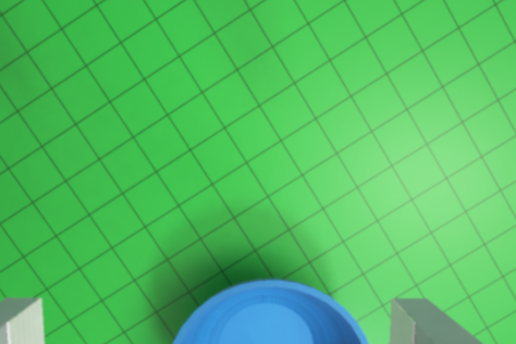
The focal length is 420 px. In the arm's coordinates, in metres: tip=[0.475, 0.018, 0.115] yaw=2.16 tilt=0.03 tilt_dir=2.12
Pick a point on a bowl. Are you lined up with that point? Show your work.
Bowl: at (270, 341)
Spot straight below the gripper: (226, 244)
Gap right in the image: about 0.022 m
Gap up in the image: about -0.050 m
Image right, in the arm's axes = (cos(yaw), sin(yaw)) = (cos(2.16), sin(2.16)) = (-0.556, 0.831)
Image up, in the arm's axes = (-sin(yaw), cos(yaw)) = (-0.831, -0.556)
Move = gap right * image right + gap up * image up = 0.022 * (-0.556, 0.831) + (-0.050) * (-0.831, -0.556) = (0.029, 0.046) m
Target = tip + move = (0.475, 0.018) + (0.029, 0.046) = (0.504, 0.064) m
Distance to move = sqrt(0.029^2 + 0.046^2) = 0.054 m
Lined up (within 0.02 m)? 0.054 >= 0.02, so no
